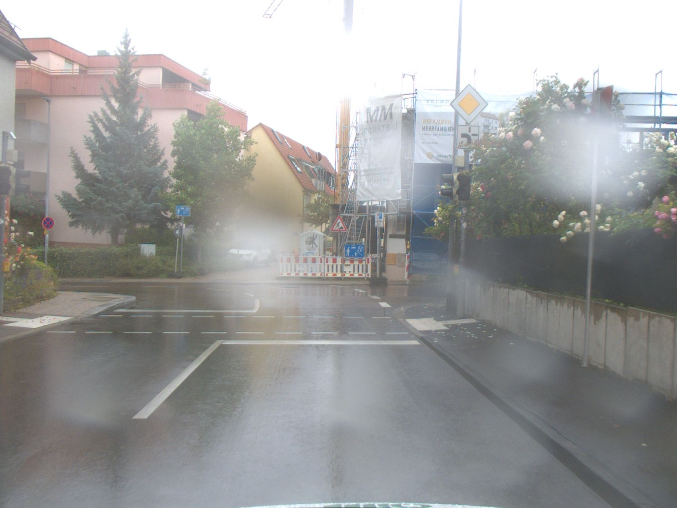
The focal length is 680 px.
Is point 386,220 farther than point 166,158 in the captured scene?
No

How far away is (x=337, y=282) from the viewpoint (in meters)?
29.9

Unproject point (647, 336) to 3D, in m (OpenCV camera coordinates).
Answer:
(3.20, 0.82, 7.07)

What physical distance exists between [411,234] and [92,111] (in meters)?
22.2

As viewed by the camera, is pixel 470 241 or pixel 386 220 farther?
pixel 386 220

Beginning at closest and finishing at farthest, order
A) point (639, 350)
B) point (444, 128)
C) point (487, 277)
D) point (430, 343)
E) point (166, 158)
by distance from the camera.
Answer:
point (639, 350), point (430, 343), point (487, 277), point (444, 128), point (166, 158)

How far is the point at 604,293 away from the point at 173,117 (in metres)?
38.9

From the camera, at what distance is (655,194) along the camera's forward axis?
12073 mm

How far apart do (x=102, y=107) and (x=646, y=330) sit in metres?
38.5

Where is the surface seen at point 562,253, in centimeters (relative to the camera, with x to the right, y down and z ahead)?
(324, 0, 984)

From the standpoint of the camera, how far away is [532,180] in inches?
417

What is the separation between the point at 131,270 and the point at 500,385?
91.3ft

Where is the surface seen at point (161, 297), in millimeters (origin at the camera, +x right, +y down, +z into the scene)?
(-8502, 2002, 32973)

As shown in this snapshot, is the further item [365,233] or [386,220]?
[365,233]

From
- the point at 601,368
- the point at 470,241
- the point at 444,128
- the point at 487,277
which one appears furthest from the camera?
the point at 444,128

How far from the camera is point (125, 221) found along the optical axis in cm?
3430

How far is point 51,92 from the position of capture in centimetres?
4094

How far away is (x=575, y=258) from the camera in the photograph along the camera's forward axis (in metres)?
9.28

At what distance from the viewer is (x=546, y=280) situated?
10.4 m

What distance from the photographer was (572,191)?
11247 millimetres

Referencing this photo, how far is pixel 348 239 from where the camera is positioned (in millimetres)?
33959

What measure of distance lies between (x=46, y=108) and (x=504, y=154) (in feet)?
121

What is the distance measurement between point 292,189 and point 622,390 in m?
51.3
